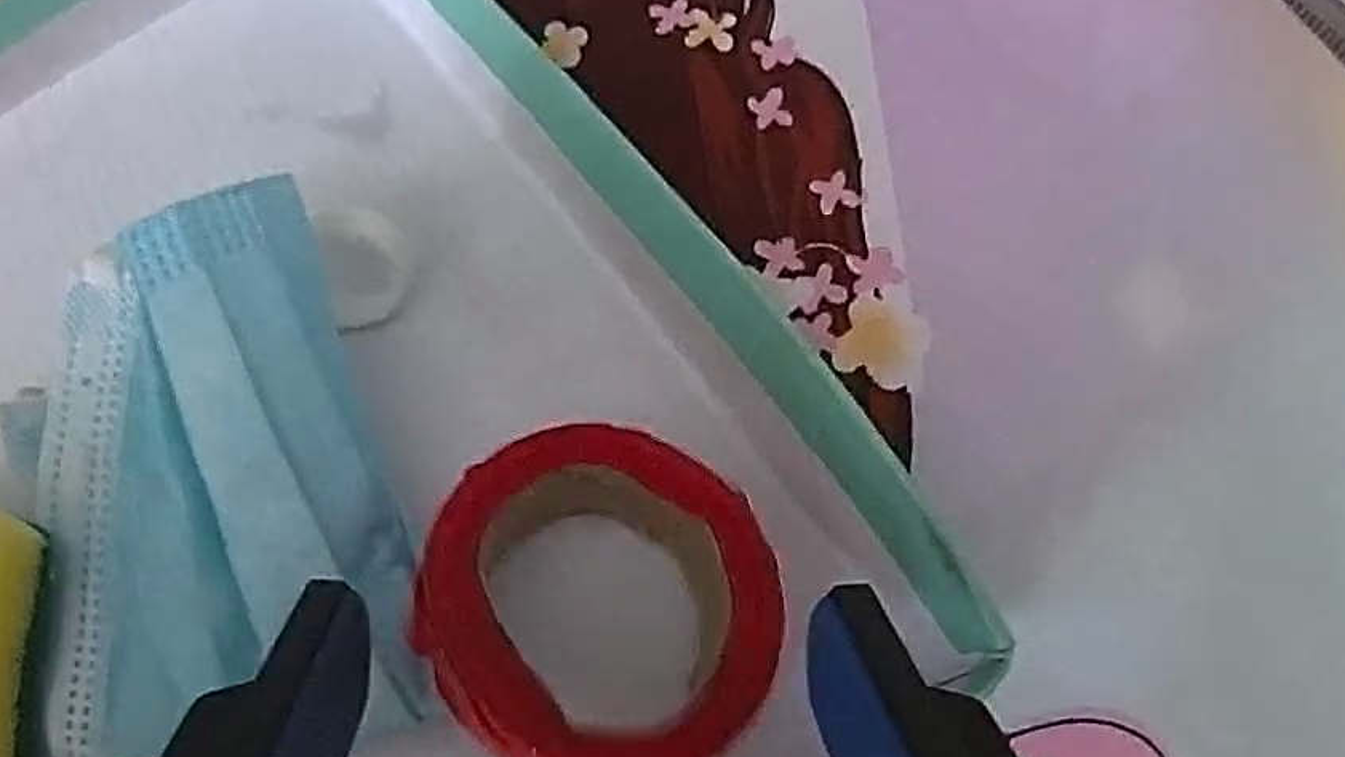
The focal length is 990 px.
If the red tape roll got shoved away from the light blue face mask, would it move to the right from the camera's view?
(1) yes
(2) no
1

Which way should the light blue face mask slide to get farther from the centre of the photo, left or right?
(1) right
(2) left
2

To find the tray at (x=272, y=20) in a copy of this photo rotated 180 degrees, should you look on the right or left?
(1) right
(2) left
1

